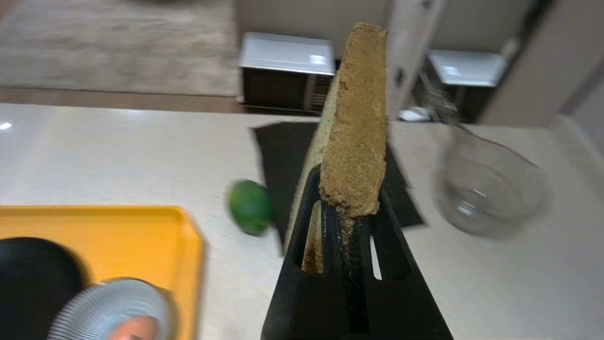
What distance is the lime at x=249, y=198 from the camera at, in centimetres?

49.2 centimetres.

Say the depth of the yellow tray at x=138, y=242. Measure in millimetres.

492 millimetres.

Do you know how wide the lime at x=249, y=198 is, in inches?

2.4 inches.

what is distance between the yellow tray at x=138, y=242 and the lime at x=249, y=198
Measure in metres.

0.172 metres.

